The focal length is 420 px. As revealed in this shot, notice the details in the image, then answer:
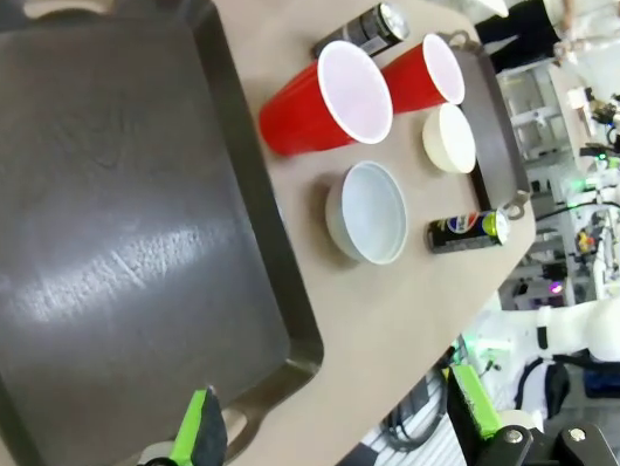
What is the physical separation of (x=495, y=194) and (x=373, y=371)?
47.9 cm

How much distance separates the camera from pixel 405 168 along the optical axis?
605mm

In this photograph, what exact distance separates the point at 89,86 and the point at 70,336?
0.199 m

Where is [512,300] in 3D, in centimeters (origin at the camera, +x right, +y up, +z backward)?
(141.7, -47.3, -271.4)

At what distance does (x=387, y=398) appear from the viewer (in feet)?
1.697

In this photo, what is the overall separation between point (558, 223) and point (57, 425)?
102.55 inches

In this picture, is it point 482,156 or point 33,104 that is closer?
point 33,104

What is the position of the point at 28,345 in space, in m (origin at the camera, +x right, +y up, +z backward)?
(-0.198, -0.080, -0.246)

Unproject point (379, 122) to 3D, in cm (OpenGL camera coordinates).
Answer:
(6.7, 10.6, -39.3)

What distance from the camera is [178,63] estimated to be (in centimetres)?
36.7

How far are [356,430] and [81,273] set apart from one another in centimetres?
35.9

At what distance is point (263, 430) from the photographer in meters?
0.378

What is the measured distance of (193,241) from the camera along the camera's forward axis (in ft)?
1.185

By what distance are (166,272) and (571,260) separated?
8.641 ft

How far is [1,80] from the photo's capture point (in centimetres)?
24.7

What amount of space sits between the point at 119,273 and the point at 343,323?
0.261 meters

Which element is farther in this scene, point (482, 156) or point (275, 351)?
point (482, 156)

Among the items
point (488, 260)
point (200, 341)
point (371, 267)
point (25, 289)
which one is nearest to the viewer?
point (25, 289)

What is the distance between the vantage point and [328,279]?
468mm

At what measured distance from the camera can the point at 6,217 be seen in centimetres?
24.7

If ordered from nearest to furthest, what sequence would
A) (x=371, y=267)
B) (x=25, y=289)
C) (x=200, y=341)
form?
(x=25, y=289)
(x=200, y=341)
(x=371, y=267)

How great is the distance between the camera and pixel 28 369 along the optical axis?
0.798ft
